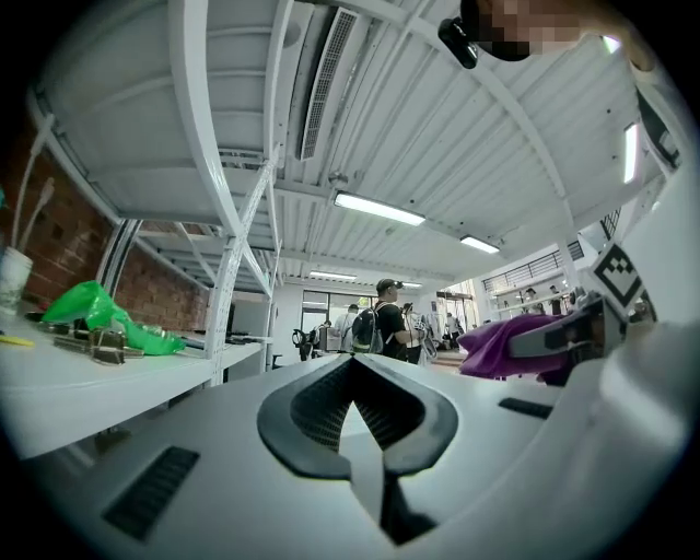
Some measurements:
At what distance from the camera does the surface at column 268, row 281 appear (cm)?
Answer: 133.0cm
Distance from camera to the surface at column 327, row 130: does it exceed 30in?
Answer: yes
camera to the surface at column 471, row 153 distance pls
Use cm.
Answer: 139.0cm
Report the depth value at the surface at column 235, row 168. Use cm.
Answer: 66.4cm
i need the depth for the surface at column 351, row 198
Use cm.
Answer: 171.3cm
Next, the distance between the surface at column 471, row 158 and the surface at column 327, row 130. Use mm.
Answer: 1670mm
